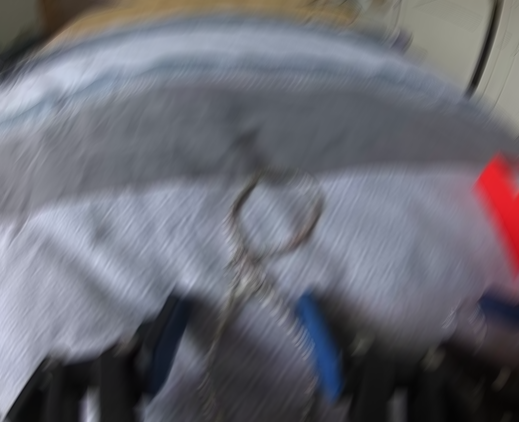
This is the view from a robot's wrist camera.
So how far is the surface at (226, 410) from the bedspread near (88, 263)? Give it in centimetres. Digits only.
10.0

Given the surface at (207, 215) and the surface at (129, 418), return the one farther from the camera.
surface at (207, 215)

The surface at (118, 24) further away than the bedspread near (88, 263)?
Yes.

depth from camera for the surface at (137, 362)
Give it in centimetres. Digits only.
6.4

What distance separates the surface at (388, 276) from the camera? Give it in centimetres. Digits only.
12.5

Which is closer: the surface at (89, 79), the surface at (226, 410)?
surface at (226, 410)

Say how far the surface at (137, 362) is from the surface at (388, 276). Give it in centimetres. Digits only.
12.6

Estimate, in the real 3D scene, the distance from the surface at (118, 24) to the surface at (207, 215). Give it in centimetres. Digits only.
107.1

